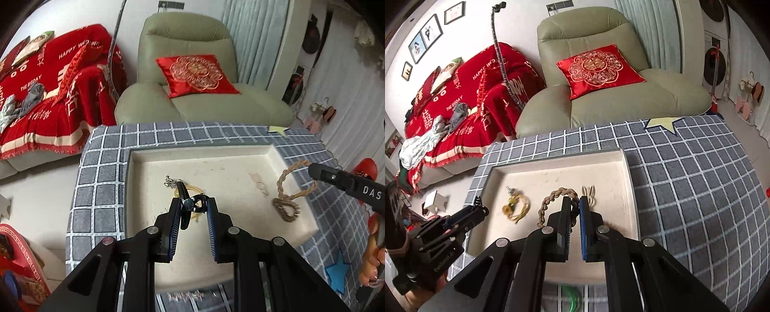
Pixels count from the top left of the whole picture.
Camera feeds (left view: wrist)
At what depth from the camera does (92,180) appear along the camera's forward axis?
20.7 centimetres

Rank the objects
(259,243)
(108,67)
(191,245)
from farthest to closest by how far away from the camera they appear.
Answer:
(108,67) > (191,245) > (259,243)

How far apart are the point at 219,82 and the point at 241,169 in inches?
26.74

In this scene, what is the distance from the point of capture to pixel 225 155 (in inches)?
11.27

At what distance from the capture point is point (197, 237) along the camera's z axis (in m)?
0.181

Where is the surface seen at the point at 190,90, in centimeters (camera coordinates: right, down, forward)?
(-2.0, -37.3, 68.8)

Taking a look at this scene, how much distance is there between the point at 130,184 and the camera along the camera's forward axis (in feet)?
0.658

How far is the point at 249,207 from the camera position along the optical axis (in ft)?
0.720

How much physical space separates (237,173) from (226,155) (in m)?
0.045

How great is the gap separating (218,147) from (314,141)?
44.5 cm

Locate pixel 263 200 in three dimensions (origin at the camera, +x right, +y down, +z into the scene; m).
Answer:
(0.119, 0.063, 0.231)

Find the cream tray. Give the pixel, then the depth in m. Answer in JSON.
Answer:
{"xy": [296, 216], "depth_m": 0.207}

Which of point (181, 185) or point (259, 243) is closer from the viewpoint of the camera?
point (259, 243)

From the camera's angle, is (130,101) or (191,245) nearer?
(191,245)

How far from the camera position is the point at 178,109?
1.910ft

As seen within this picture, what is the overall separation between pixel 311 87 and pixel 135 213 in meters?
2.646

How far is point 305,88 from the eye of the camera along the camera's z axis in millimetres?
1557

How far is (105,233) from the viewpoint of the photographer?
0.162 metres
